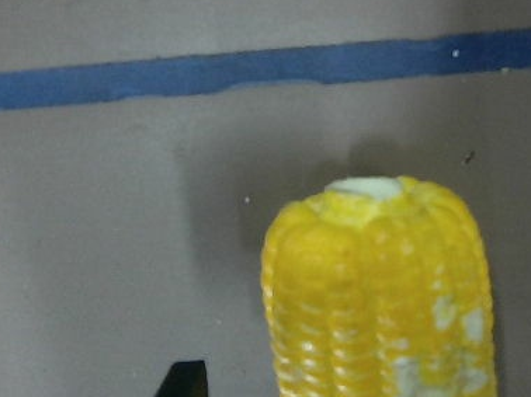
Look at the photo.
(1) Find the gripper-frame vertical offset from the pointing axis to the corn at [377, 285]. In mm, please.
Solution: Up 31 millimetres.
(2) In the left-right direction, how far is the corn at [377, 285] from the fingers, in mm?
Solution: Left 7 millimetres.
